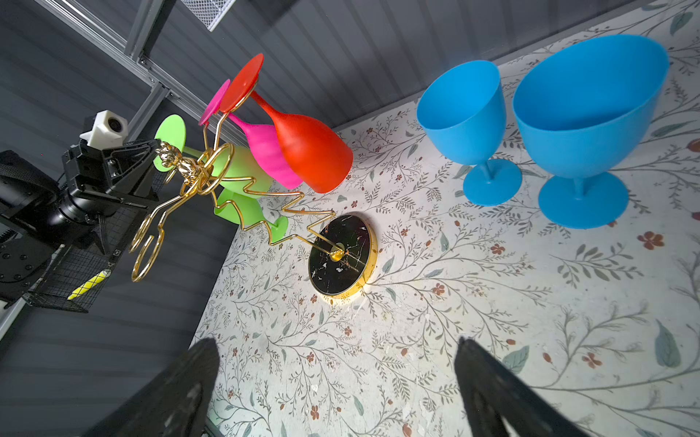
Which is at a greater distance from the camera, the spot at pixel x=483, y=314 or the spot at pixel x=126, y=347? The spot at pixel x=126, y=347.
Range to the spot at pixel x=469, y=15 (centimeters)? About 42.9 cm.
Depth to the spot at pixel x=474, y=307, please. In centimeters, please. About 30.8 cm.
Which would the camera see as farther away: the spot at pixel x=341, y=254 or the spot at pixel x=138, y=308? The spot at pixel x=138, y=308.
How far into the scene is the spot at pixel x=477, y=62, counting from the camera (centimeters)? About 25.8 cm.
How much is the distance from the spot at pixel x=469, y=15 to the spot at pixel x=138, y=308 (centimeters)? About 100.6 cm.
